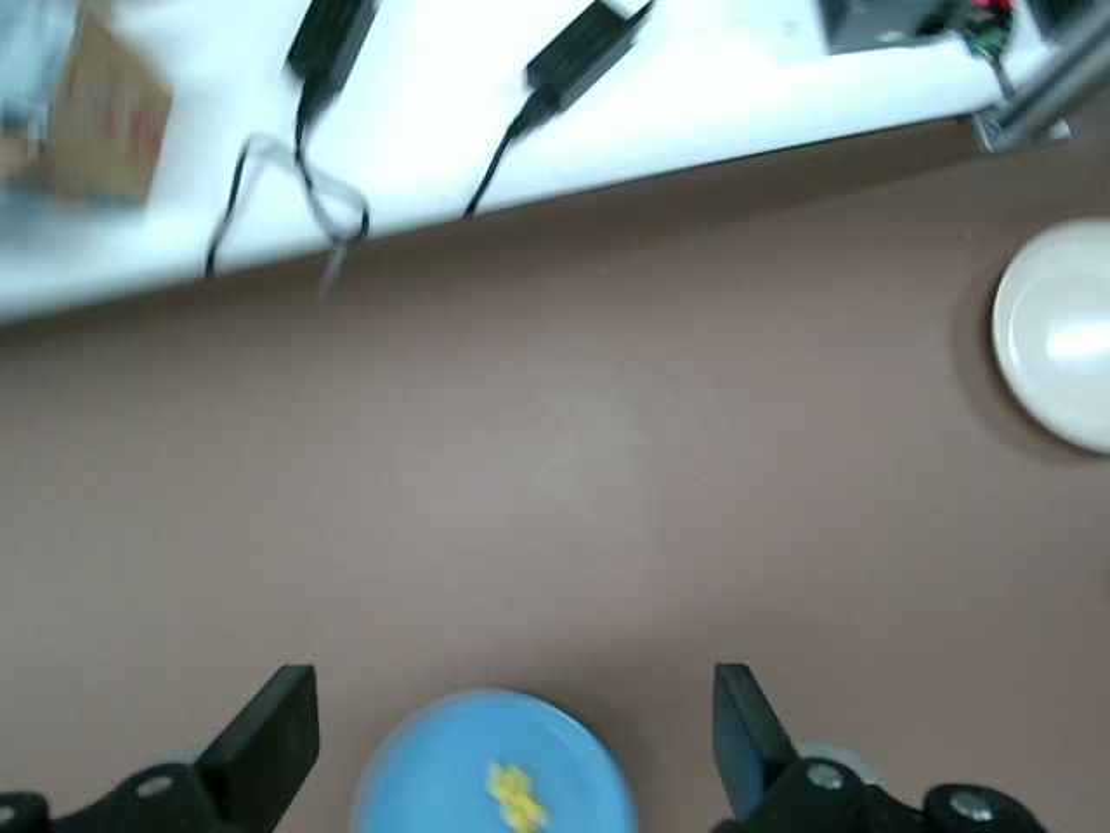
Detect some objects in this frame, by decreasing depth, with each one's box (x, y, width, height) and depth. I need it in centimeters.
- white plate: [992, 219, 118, 234]; 57.6 cm
- black power adapter: [465, 0, 189, 217]; 51.8 cm
- blue plate: [352, 691, 285, 142]; 50.9 cm
- yellow object: [487, 764, 59, 69]; 50.5 cm
- cardboard box: [0, 3, 172, 200]; 49.0 cm

